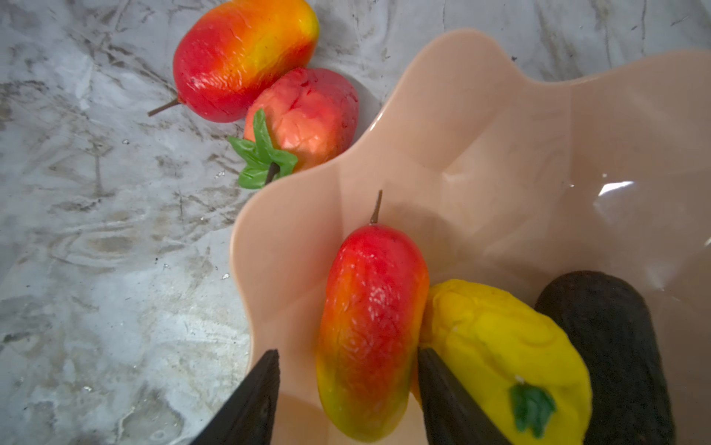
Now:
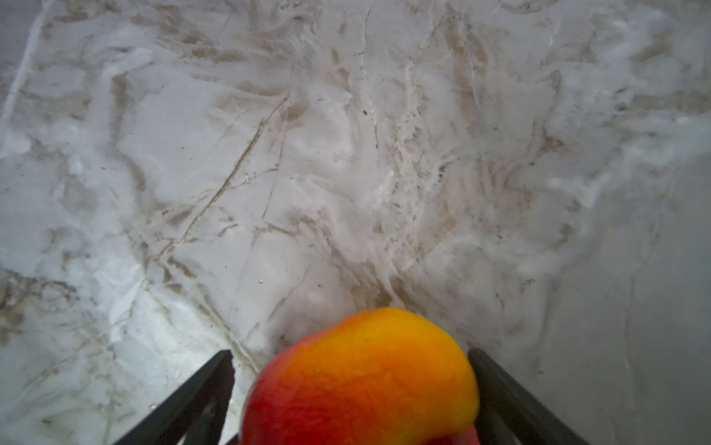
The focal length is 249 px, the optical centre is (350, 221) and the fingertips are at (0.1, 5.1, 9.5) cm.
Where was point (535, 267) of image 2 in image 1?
out of view
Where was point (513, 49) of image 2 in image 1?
out of view
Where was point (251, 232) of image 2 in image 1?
[166, 14]
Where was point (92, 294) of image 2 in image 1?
[57, 83]
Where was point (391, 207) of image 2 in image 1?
out of view
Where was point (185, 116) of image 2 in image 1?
out of view
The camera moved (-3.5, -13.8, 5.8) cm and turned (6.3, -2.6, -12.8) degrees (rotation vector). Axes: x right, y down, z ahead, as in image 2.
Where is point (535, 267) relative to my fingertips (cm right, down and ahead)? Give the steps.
In image 1: out of view, so can't triangulate
Estimated depth ~ 12.2 cm
Right of the camera ~ 9.1 cm
Down from the camera ~ 2.1 cm
From the fingertips = (right, down, depth) - fingertips = (9.1, 2.1, 12.2) - (0.1, 5.1, 9.5) = (9.0, -3.0, 2.7) cm
Between the fingers? no
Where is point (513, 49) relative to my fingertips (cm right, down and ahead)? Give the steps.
In image 1: out of view, so can't triangulate
Estimated depth ~ 14.3 cm
Right of the camera ~ 9.4 cm
Down from the camera ~ -9.2 cm
From the fingertips = (right, down, depth) - fingertips = (9.4, -9.2, 14.3) - (0.1, 5.1, 9.5) = (9.3, -14.3, 4.8) cm
Between the fingers? no
